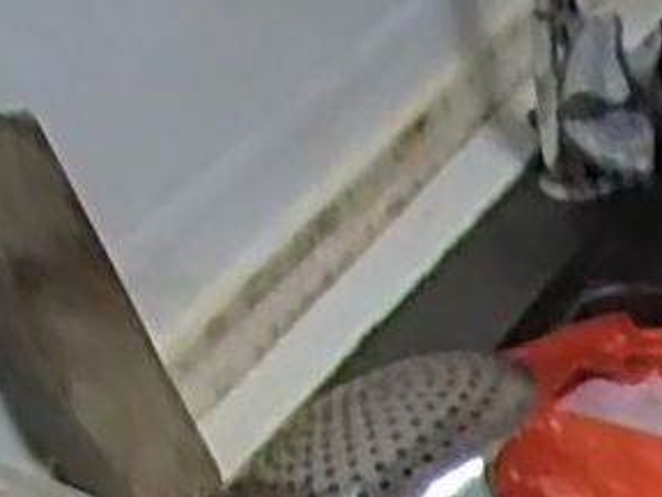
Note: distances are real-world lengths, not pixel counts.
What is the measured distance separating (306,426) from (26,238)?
154mm

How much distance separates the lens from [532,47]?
1.050 meters

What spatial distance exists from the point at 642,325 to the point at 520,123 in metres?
0.217

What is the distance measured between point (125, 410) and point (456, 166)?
34.1cm

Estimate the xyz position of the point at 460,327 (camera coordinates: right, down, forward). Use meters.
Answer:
(0.074, 0.045, 0.870)

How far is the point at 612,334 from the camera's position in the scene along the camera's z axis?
812mm

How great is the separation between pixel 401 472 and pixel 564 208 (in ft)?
1.130

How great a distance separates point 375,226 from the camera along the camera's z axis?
0.936 metres

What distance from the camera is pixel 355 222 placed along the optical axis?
919mm

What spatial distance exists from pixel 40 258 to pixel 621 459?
0.266m

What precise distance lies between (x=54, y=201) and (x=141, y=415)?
0.337 ft

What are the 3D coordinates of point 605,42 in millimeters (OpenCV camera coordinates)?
(161, -121, 891)

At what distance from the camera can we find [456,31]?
43.40 inches

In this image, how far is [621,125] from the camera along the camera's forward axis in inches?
34.88

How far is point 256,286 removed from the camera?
2.766 feet

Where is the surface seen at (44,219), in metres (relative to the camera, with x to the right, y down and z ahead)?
(-0.118, -0.011, 0.671)

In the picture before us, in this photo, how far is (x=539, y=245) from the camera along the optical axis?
2.981 feet

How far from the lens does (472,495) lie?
62.0 cm
